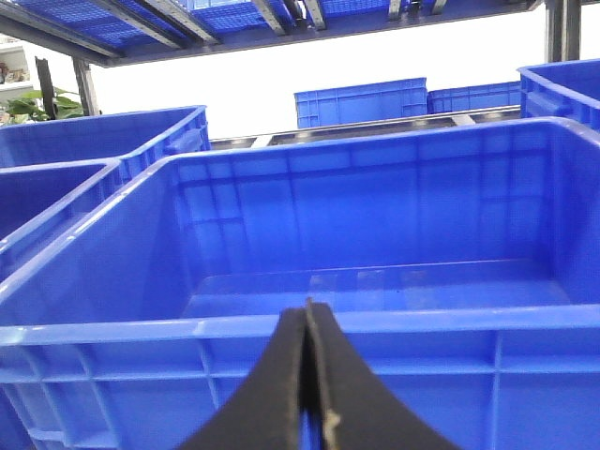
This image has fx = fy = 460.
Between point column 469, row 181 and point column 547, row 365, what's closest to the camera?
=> Point column 547, row 365.
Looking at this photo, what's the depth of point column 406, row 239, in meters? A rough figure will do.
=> ~0.53 m.
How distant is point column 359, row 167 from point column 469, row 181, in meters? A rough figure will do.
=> ~0.12 m.
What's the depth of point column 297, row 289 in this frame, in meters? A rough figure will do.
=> ~0.53 m.
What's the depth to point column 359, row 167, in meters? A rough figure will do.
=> ~0.50 m.
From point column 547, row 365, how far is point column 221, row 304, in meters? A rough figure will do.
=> ~0.37 m.
